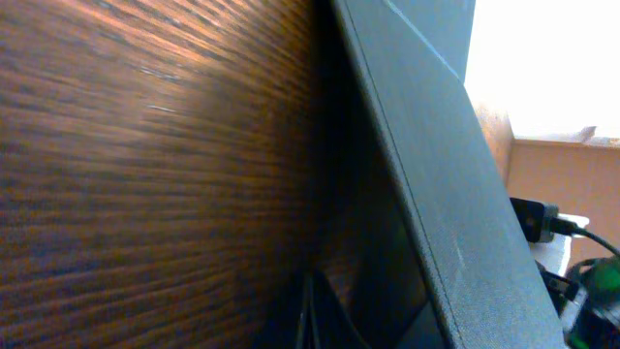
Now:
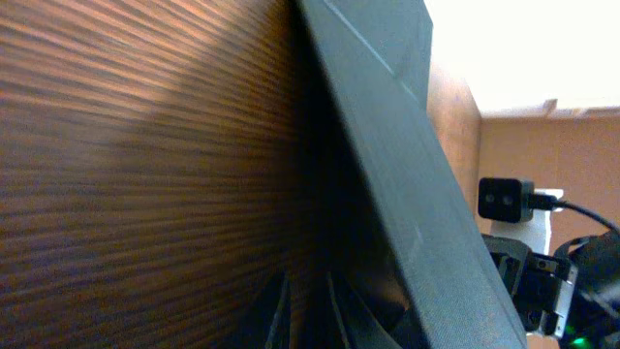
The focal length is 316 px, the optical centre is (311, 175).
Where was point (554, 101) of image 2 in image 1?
[593, 129]
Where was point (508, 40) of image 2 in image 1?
[552, 66]
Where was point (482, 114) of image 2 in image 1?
[516, 136]
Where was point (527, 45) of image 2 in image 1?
[571, 72]
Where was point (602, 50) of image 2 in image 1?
out of view
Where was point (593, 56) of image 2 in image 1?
out of view
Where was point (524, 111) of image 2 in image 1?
[560, 135]
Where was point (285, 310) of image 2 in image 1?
on the gripper
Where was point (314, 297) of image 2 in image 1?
on the gripper
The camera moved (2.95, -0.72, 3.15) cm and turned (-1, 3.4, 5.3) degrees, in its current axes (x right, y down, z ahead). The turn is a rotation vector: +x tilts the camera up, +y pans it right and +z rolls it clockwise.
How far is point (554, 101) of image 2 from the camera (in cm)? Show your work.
Match in image 1: (593, 129)
Lens distortion: small
Corrected for the turn = (593, 129) rotated by (1, -3.4, -5.3) degrees = (557, 102)
Disparity in x = 557 − 554 = 3 px, too small to triangulate
Depth by eye ≈ 60.2 cm
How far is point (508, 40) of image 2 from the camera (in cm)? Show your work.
Match in image 1: (552, 66)
Lens distortion: small
Corrected for the turn = (552, 66) rotated by (1, -3.4, -5.3) degrees = (514, 44)
Disparity in x = 514 − 508 = 6 px, too small to triangulate
Depth by eye ≈ 37.4 cm
